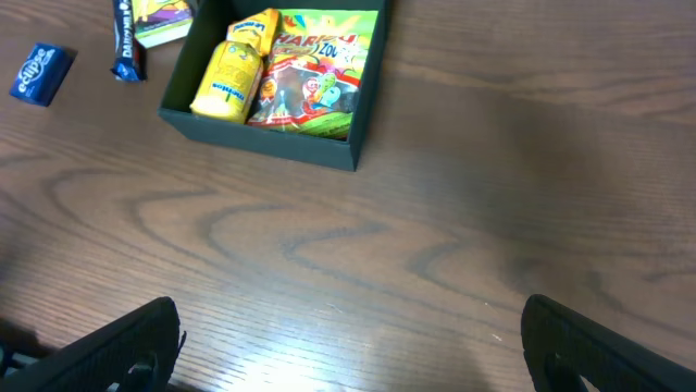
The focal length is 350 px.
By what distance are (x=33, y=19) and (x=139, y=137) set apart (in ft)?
0.85

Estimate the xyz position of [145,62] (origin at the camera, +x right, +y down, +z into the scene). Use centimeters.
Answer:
(-25.9, -17.1, 45.4)

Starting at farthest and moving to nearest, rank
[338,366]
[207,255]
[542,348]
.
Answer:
[207,255], [338,366], [542,348]

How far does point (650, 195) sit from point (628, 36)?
19.4cm

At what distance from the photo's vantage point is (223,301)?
369 millimetres

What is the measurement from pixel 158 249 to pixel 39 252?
142 mm

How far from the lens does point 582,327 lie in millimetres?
72

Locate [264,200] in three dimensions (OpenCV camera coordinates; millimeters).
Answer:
(-89, 7, 394)

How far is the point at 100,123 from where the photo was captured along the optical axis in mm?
436

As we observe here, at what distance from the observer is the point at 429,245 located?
368 mm

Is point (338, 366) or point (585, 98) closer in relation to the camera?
point (338, 366)

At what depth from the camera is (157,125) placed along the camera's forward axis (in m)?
0.43

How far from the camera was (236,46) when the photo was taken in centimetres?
38.0

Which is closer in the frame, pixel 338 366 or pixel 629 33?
pixel 338 366

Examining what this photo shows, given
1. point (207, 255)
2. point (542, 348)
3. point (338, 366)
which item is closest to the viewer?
point (542, 348)

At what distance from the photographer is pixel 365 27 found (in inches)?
15.32

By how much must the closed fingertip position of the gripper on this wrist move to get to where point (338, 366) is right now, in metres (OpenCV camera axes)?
(-0.006, 0.134, 0.250)

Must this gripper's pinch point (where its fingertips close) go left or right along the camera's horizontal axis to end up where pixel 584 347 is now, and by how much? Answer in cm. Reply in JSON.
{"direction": "right", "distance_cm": 4.7}

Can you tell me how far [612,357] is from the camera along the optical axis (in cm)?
6.2

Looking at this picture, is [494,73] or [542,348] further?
[494,73]

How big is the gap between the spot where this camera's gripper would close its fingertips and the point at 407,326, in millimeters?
280

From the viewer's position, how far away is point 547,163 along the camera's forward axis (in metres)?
0.38

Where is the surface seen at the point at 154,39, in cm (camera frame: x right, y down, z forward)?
(-24.0, -19.5, 44.3)

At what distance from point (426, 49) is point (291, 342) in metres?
0.37

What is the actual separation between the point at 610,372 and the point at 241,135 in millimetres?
350

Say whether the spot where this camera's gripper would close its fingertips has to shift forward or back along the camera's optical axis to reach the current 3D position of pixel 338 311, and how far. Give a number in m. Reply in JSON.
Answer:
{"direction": "forward", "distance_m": 0.263}

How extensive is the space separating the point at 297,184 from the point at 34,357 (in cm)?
32.9
